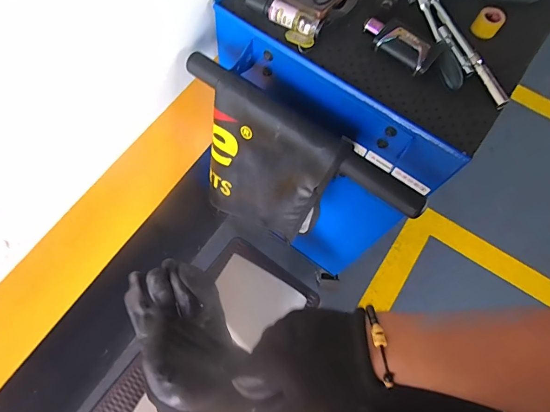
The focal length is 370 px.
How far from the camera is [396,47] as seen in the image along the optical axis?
0.571m

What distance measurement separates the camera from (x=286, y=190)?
0.637 meters

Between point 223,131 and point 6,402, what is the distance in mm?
1309

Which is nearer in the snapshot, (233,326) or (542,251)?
(233,326)

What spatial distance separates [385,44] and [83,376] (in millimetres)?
1553

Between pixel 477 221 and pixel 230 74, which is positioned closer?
pixel 230 74

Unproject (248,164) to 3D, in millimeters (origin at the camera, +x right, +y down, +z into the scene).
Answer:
(-47, -73, 652)

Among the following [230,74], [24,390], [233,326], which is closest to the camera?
[230,74]

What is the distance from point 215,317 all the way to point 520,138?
190.1cm

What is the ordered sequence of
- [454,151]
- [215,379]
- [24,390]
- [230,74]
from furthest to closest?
[24,390] → [230,74] → [454,151] → [215,379]

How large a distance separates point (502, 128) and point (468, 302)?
89.0 cm

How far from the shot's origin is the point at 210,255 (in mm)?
1382

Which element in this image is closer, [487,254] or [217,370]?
[217,370]

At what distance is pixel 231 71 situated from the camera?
59.8 cm

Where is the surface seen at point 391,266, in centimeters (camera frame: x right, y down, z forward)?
(44.8, 23.3, 144.1)

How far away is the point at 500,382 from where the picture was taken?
0.285 meters

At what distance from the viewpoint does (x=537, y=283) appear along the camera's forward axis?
1.413 m

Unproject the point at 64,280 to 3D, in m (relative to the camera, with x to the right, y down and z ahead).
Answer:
(-0.437, 0.154, 0.742)

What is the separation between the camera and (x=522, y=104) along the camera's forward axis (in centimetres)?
176.4

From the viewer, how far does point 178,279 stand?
0.385 m

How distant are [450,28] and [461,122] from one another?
171mm

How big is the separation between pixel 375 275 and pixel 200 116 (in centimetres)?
92.5

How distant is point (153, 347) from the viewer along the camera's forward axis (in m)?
0.327
